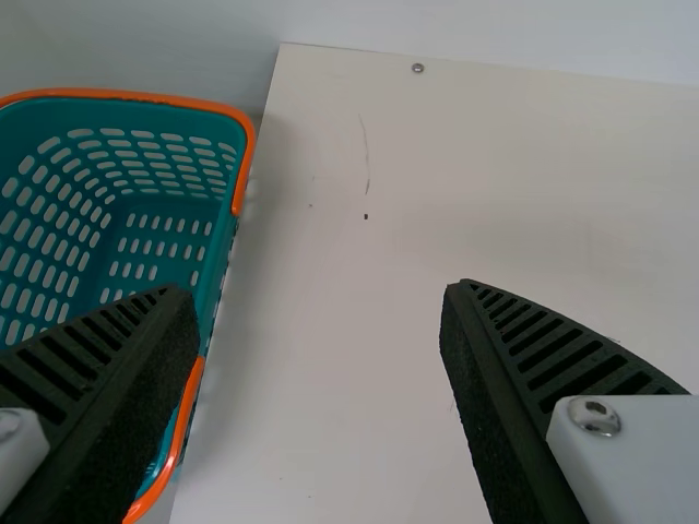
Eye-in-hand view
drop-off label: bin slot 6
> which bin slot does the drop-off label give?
slot 6
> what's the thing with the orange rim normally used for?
holding or carrying items
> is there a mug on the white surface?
No, there's no mug on the white surface.
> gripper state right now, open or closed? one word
Open
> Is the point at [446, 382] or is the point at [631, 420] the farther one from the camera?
point at [446, 382]
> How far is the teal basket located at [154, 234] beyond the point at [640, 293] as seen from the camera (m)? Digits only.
0.123
